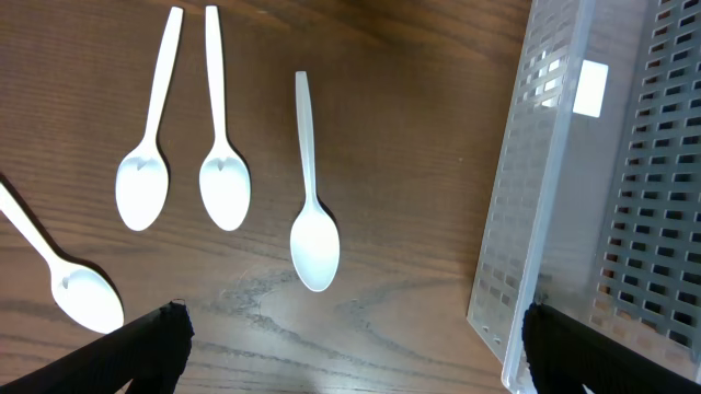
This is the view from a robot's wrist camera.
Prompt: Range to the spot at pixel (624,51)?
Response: 30.1cm.

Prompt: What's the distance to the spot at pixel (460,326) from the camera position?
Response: 30.0cm.

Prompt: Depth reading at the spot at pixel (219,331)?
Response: 28.0cm.

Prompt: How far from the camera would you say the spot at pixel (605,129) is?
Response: 30.3cm.

